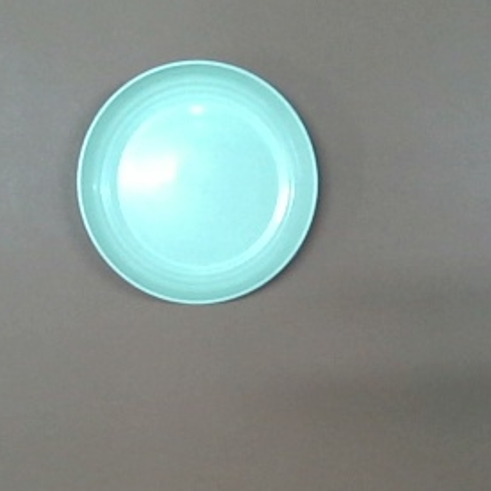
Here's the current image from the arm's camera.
Hey, how wide's the mint green plate at (199, 183) (cm)? Digits only. 19.8
